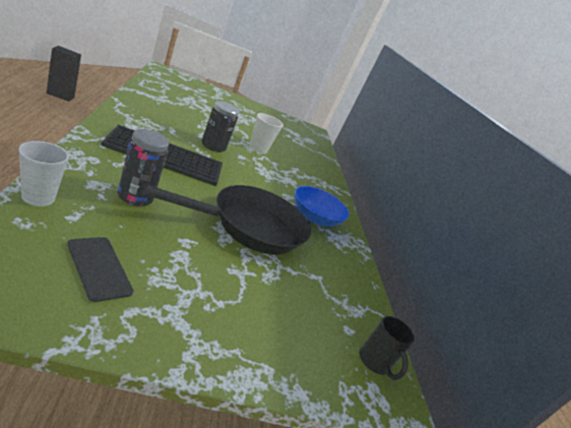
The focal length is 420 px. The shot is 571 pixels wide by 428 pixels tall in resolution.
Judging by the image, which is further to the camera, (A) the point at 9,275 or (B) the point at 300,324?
(B) the point at 300,324

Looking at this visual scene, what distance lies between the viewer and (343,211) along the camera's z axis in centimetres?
119.3

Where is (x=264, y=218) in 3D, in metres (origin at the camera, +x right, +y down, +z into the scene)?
(-0.053, 0.012, 1.048)

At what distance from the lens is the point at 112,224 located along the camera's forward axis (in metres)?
0.803

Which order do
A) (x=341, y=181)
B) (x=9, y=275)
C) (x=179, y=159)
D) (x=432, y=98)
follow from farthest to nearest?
(x=341, y=181) > (x=432, y=98) > (x=179, y=159) > (x=9, y=275)

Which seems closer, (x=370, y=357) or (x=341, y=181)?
(x=370, y=357)

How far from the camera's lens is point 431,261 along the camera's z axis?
98.4 centimetres

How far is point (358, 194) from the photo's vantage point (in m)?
1.521

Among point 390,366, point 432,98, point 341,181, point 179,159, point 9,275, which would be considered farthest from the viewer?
point 341,181

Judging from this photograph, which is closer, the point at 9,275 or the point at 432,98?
the point at 9,275

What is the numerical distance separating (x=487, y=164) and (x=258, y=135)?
71.2 cm

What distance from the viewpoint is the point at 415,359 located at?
3.019ft

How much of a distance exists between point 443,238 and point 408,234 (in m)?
0.153

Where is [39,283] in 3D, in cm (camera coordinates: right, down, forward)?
(-37.3, 10.6, 62.4)

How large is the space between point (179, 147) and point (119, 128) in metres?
0.162

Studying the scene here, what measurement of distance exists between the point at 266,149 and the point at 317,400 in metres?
0.910

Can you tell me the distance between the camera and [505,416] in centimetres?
67.0

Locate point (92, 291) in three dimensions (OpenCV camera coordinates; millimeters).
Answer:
(-301, 121, 642)

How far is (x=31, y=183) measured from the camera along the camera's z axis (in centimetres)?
72.8

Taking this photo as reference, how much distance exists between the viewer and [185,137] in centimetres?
126.8

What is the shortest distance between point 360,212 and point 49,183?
0.990 metres

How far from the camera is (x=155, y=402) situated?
1.324 metres

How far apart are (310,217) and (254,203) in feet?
0.502
